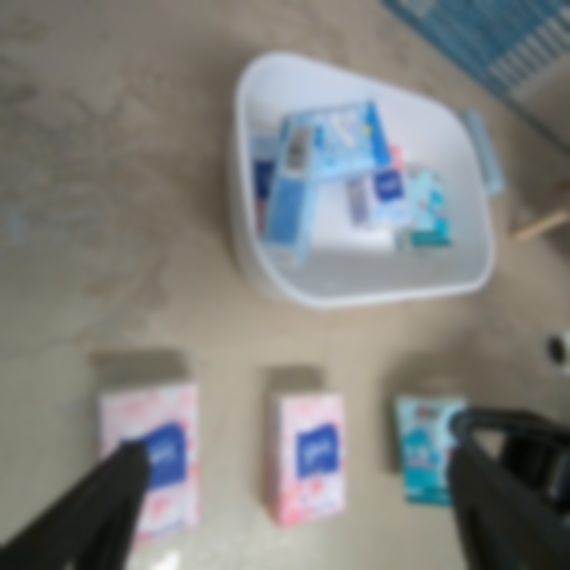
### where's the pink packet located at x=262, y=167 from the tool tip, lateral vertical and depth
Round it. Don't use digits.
Three centimetres left; five centimetres up; seventeen centimetres forward

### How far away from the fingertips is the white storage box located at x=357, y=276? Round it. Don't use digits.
Twenty-one centimetres

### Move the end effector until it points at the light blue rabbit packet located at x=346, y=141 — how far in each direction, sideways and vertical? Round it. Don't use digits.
Four centimetres right; six centimetres up

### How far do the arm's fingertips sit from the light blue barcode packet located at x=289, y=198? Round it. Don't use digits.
Thirteen centimetres

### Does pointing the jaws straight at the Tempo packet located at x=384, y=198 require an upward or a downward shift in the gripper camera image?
Up

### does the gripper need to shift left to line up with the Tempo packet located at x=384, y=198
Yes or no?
No

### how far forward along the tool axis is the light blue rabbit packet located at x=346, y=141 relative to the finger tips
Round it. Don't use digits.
Twenty-one centimetres

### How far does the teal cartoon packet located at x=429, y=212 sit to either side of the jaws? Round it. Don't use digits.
Twelve centimetres right

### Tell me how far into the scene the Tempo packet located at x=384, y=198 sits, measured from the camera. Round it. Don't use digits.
Twenty-nine centimetres

